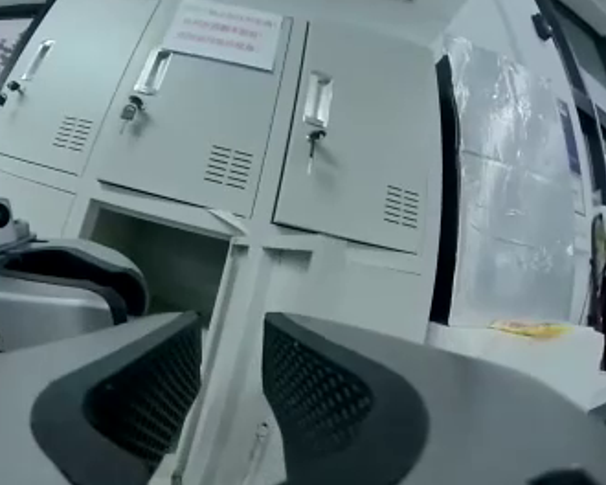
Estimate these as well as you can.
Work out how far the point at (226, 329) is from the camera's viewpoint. 39.3 cm
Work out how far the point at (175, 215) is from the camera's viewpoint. 38.2 cm
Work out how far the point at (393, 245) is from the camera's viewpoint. 45.2 cm
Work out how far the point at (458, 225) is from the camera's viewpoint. 50.2 cm
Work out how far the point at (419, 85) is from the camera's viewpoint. 49.3 cm
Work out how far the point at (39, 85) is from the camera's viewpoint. 31.7 cm
